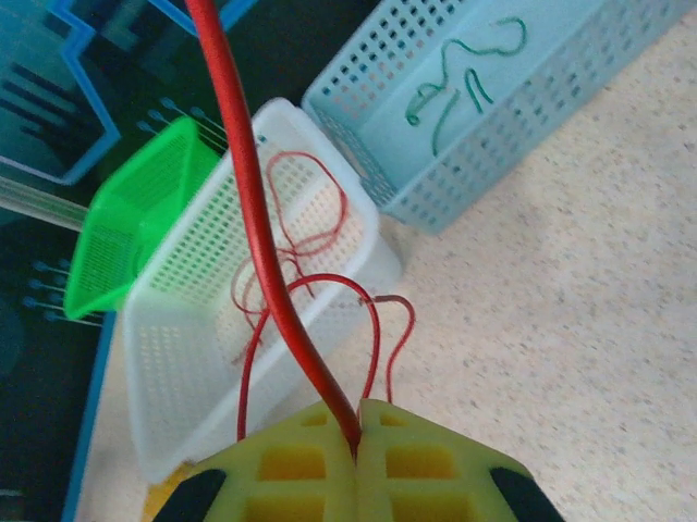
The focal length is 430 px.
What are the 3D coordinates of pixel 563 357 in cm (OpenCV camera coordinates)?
(15.0, 6.5, 29.7)

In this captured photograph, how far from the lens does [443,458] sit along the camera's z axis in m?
0.070

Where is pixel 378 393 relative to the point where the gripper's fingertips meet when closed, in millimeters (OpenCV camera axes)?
(24, 82, 294)

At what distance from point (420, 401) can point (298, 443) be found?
0.305 metres

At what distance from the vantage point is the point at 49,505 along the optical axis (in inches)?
28.82

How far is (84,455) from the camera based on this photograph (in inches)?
30.00

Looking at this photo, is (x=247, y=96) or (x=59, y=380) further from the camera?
(x=59, y=380)

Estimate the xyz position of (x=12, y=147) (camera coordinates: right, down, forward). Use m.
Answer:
(-0.573, -0.201, 0.716)

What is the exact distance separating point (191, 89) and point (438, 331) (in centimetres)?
49.9

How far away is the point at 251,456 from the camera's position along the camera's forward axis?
0.220ft

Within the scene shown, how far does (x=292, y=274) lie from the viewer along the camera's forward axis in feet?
1.655

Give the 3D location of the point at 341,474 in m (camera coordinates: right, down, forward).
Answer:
(-0.001, 0.031, 0.062)

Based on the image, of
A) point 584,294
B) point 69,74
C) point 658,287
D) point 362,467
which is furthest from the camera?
point 69,74

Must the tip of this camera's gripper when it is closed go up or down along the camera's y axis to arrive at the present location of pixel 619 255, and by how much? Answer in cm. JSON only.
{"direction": "up", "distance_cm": 4.2}

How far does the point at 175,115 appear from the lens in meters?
0.656

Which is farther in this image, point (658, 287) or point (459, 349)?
point (459, 349)

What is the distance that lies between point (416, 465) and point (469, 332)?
0.290 metres

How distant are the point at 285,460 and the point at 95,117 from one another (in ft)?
2.457

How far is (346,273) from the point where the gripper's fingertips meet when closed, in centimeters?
22.0

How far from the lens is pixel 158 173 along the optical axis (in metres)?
0.745

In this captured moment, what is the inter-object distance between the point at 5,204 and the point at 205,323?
527mm

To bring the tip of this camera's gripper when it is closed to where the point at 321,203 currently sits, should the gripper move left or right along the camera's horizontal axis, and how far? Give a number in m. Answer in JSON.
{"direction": "left", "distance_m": 0.035}

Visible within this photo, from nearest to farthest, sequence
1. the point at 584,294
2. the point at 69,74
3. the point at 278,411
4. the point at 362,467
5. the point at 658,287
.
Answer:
1. the point at 362,467
2. the point at 658,287
3. the point at 584,294
4. the point at 278,411
5. the point at 69,74

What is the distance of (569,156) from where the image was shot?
1.113 ft

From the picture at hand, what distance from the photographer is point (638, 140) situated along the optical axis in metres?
0.308

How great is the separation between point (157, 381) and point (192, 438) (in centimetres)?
14.4

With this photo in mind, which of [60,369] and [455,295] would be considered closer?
[455,295]
